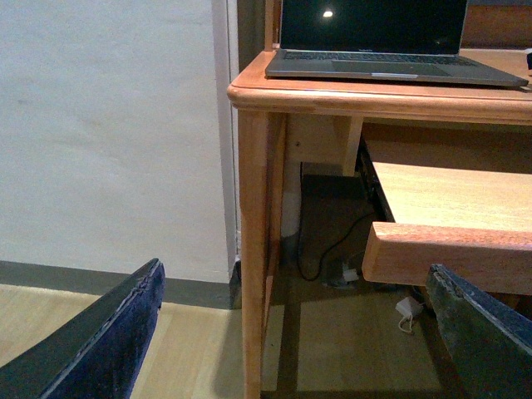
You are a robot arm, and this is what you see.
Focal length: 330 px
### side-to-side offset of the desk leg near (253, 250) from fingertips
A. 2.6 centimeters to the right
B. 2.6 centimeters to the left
B

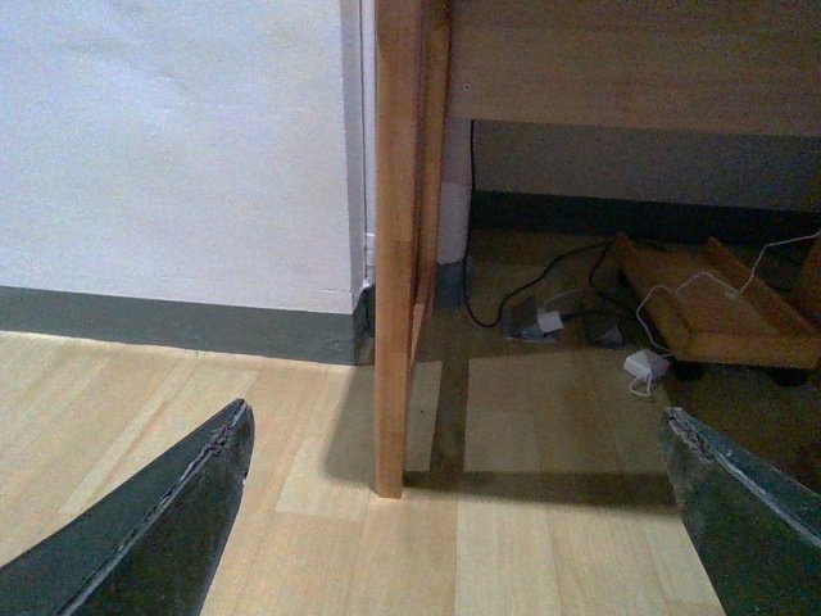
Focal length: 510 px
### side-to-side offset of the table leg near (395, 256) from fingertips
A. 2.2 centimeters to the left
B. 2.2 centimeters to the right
A

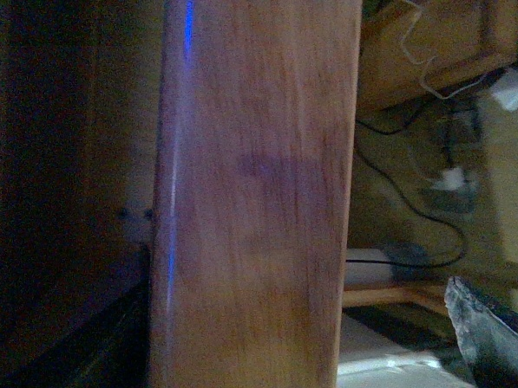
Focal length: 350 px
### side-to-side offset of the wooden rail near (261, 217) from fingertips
1.2 centimeters to the left

